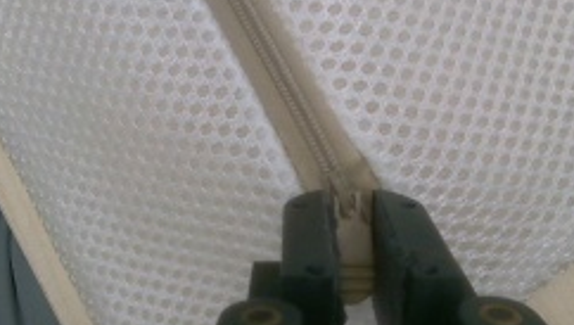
Input: I want to know how far the zipper at <349, 224> is from the camera. Roughly is fine. Tell me briefly.
Output: Somewhere near 10 centimetres.
Input: quick check: the spot at pixel <361, 247> or the spot at pixel <276, 309> closer to cam? Answer in a sentence.
Output: The spot at pixel <276, 309> is closest.
Input: Is the spot at pixel <518, 150> less than 20 centimetres away from where the picture was taken? Answer yes or no.
Output: yes
